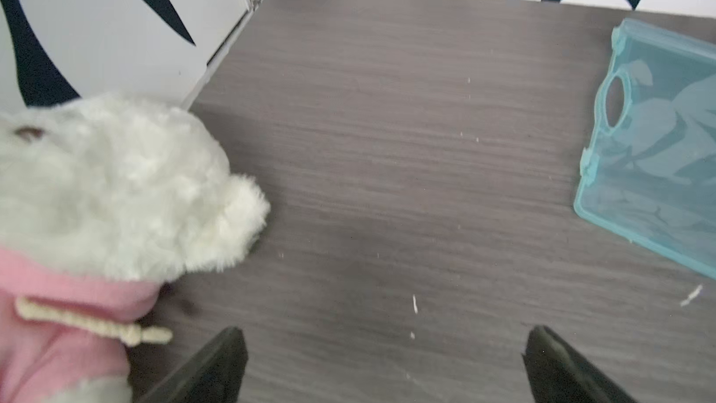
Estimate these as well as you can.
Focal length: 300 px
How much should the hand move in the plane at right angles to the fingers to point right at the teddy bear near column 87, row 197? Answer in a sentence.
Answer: The alignment correction needed for the teddy bear near column 87, row 197 in the gripper's frame is 5.7 in left and 0.5 in up.
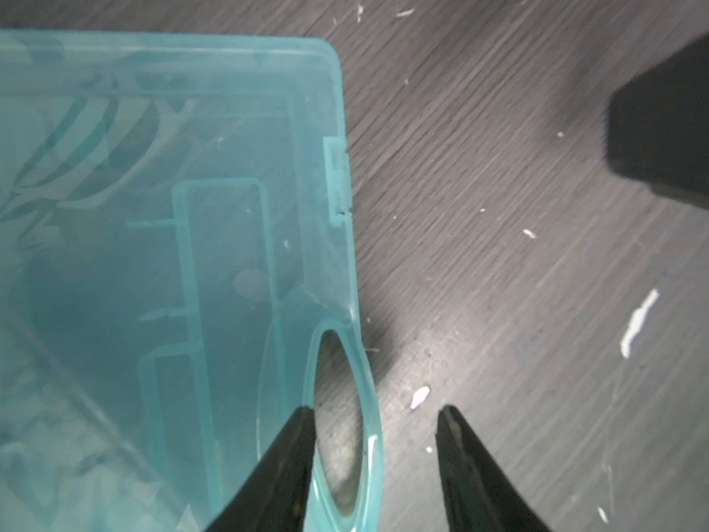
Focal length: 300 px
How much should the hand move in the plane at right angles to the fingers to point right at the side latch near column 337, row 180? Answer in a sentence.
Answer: The alignment correction needed for the side latch near column 337, row 180 in the gripper's frame is 0.5 in left and 2.4 in up.
